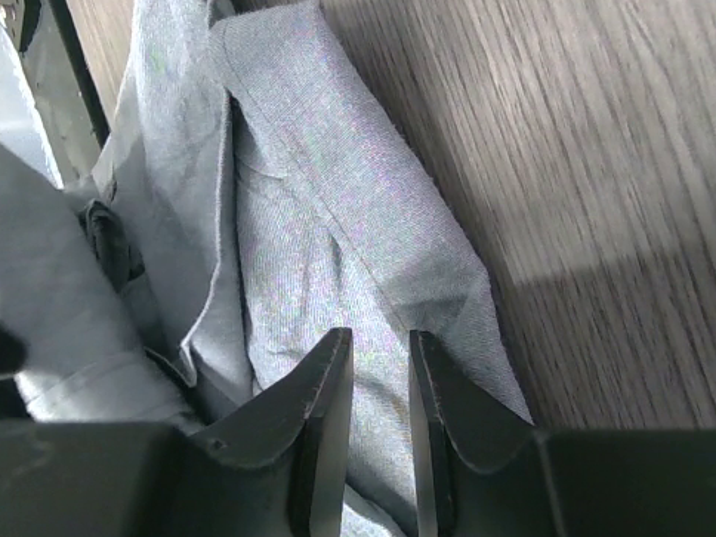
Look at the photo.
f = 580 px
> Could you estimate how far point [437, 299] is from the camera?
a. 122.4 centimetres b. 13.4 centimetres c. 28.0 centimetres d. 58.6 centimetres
b
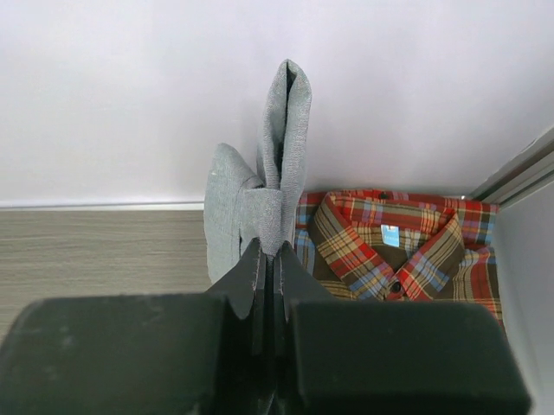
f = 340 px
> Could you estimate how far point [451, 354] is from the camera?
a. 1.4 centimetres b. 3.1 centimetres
b
